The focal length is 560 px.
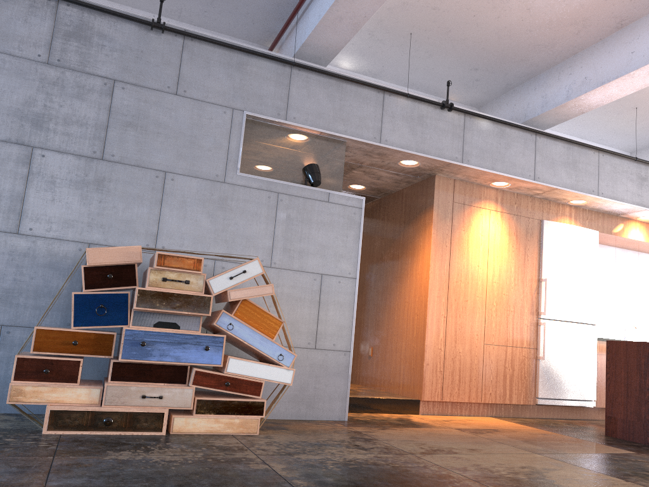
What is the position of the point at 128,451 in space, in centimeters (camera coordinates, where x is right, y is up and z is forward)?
(-126, -113, 323)

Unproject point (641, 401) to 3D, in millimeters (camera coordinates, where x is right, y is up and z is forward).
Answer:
(2812, -1395, 5391)

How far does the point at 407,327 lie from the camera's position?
261 inches

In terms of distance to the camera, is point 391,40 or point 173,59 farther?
point 391,40

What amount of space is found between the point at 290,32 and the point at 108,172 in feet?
7.96

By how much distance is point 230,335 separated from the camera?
4191 millimetres

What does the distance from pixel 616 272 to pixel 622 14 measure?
165 inches

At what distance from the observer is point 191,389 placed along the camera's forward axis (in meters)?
3.96

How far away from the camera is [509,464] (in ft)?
12.4

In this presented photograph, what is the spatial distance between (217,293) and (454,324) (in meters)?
3.20

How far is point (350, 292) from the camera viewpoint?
212 inches

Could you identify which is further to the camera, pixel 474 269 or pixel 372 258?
pixel 372 258

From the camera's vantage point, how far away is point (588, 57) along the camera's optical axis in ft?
19.2

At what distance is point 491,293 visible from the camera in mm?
6656

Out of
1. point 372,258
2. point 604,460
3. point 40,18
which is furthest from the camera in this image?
point 372,258

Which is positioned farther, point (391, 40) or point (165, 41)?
point (391, 40)

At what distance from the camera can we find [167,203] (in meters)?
4.77

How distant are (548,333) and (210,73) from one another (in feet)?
16.0

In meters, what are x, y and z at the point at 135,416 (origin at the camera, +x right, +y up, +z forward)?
(-1.42, -1.08, 3.75)

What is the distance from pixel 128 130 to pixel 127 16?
95cm

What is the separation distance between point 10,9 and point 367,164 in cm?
358

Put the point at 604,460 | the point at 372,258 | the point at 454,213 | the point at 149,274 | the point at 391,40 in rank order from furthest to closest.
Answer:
the point at 372,258 → the point at 454,213 → the point at 391,40 → the point at 604,460 → the point at 149,274

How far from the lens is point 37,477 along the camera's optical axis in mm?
2567
